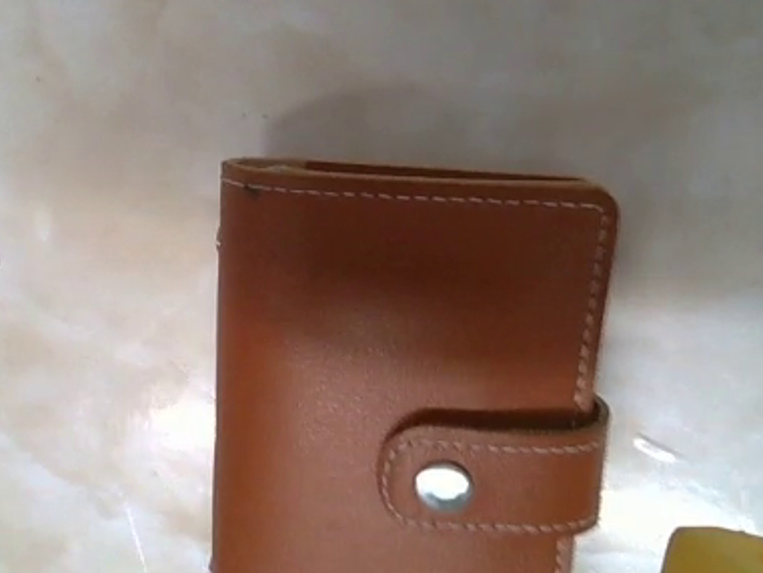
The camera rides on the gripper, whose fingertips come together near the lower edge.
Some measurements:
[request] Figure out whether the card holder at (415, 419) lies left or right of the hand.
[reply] Right, judging by the image.
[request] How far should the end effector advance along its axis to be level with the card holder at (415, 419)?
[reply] The card holder at (415, 419): 4.6 cm.
